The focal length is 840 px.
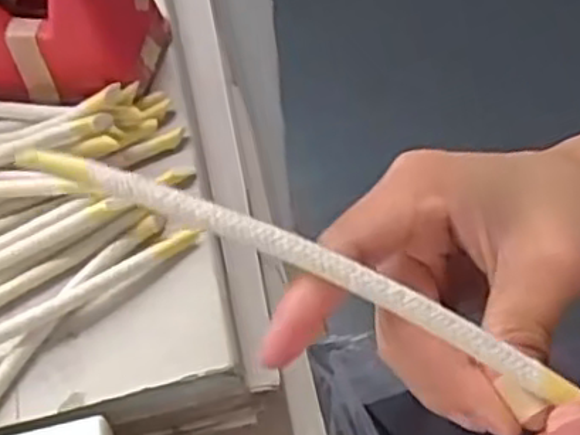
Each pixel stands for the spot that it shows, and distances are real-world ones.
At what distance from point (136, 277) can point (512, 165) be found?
0.200 m

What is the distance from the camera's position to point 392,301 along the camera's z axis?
0.257 metres

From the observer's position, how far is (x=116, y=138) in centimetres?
45.1

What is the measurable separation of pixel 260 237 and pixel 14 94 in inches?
10.73

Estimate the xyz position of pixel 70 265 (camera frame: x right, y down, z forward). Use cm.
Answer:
(-11.1, 2.5, 42.7)

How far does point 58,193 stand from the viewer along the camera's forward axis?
42.8 centimetres

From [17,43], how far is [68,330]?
6.35 inches

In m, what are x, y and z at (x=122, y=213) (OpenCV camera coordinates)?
(-0.084, -0.002, 0.426)

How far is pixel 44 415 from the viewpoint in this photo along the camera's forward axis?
0.387 meters

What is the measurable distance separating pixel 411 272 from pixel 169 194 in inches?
3.49

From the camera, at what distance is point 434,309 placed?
0.256 m

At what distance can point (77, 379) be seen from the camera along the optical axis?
15.52 inches

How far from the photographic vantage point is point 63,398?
1.277 ft

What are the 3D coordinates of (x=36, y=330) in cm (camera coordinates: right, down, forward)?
(-12.1, 5.4, 40.1)

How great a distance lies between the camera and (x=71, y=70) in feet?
1.539

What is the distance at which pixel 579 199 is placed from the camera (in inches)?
11.73
